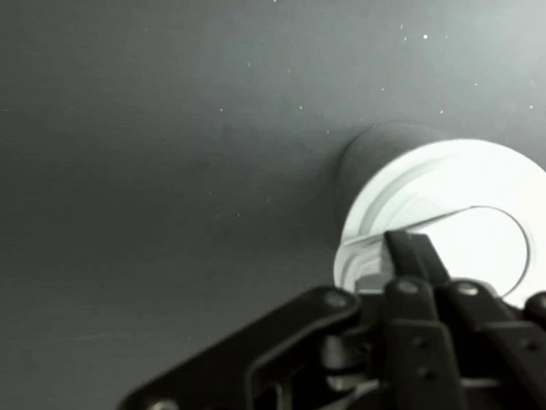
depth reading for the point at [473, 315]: 0.112 meters
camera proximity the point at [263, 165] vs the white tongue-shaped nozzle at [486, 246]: The white tongue-shaped nozzle at [486, 246]
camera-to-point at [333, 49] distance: 0.406 meters
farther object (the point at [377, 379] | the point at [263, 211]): The point at [263, 211]
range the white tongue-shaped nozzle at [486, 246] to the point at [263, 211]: 0.269 meters
